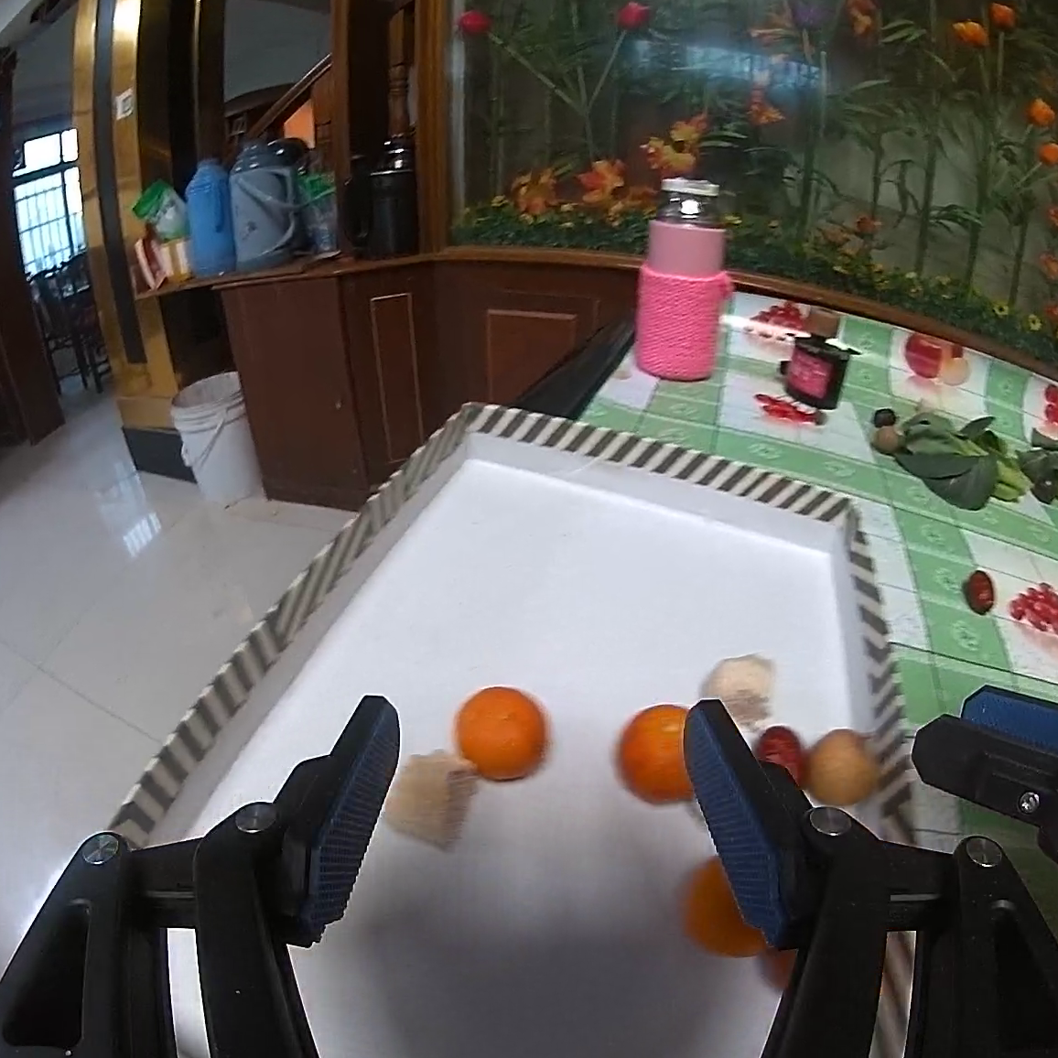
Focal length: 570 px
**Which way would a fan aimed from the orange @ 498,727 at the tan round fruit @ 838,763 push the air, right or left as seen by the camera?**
Right

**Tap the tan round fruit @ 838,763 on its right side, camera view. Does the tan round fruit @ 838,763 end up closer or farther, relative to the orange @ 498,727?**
Closer

